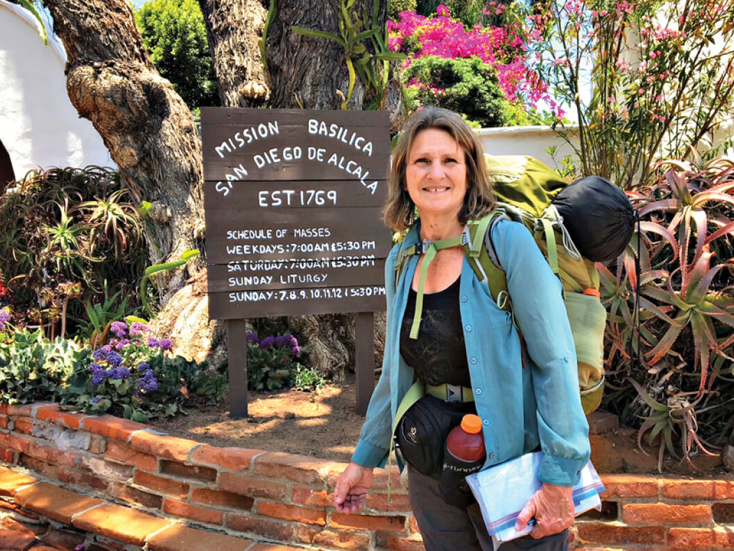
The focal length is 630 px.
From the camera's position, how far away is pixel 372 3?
4567 mm

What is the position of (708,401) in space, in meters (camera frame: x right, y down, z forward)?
(1.59, 0.58, 2.94)

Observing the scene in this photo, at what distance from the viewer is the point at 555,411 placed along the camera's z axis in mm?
1436

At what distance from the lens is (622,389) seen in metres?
3.05

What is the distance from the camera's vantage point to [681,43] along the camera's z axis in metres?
4.52

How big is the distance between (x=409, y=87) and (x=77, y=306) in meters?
7.52

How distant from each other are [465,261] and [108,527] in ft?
8.01

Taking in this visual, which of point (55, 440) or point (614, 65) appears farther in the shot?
point (614, 65)

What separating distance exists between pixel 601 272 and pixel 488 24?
54.8 feet

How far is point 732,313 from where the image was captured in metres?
2.75

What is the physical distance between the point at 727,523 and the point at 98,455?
3083 millimetres

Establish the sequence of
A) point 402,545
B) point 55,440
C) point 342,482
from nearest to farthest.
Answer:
point 342,482
point 402,545
point 55,440

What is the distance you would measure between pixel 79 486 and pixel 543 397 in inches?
116

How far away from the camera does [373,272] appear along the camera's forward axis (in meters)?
3.88

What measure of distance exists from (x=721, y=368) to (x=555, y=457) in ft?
6.10

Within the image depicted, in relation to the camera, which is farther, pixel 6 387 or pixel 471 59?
pixel 471 59

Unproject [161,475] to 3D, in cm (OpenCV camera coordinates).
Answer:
(-103, 100, 317)

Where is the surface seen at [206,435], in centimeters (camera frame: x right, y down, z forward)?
(-87, 87, 344)

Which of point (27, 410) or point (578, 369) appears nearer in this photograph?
point (578, 369)

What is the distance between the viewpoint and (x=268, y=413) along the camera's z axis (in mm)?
3829

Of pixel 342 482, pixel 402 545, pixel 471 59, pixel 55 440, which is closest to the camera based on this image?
pixel 342 482

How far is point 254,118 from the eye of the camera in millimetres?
3692

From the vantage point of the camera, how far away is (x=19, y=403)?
12.4 ft
